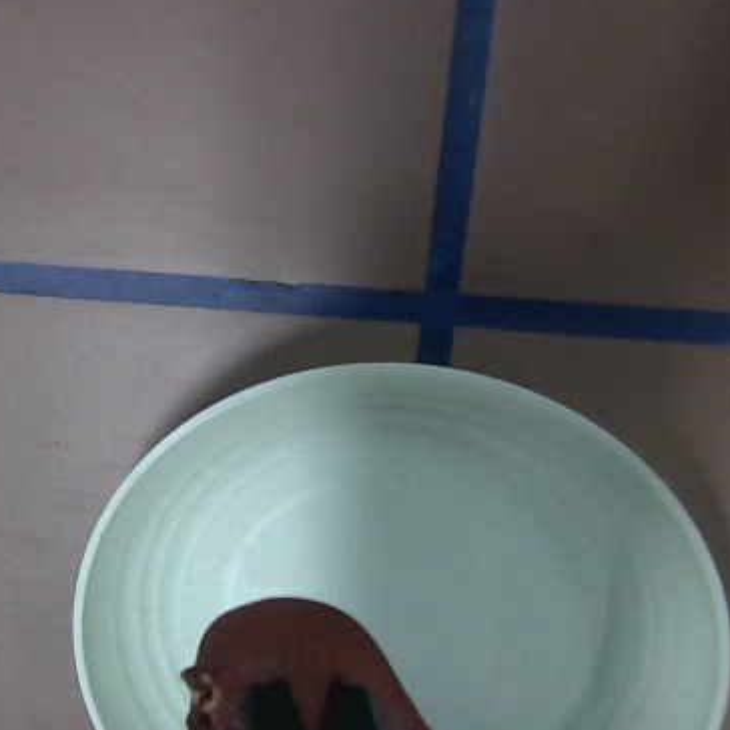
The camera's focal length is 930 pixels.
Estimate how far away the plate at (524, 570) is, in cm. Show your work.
True span ≈ 19.0 cm
Edge pixels: (83, 562), (729, 638)
Apparent span = √((729 - 83)² + (638 - 562)²) = 650 px
Depth = focal length · true span / apparent span = 930 · 19.0 / 650 = 27.2 cm
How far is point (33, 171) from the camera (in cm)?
27.7
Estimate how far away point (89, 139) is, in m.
0.27
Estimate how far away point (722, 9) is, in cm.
23.4
